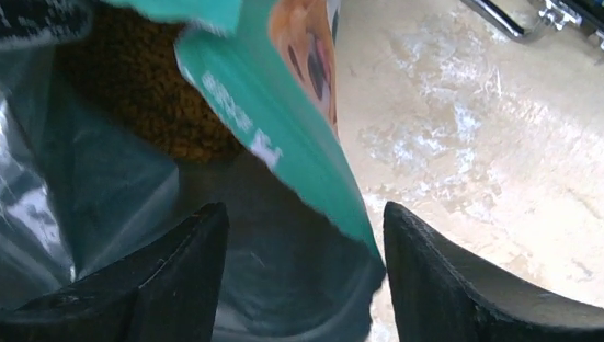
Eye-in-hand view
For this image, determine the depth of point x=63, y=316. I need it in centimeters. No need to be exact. 6 centimeters
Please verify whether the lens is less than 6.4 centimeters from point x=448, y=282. no
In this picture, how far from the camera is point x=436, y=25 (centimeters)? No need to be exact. 38 centimeters
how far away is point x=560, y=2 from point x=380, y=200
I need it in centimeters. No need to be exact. 20 centimeters
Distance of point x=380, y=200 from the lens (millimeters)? 418 millimeters
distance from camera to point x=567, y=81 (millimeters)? 356 millimeters
